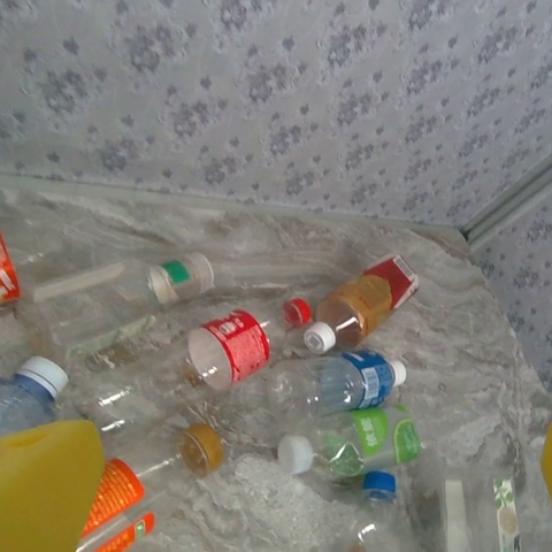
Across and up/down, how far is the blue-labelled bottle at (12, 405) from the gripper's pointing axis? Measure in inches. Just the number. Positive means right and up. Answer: -8.4, -5.6
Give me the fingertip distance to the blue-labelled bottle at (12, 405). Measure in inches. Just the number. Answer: 12.1
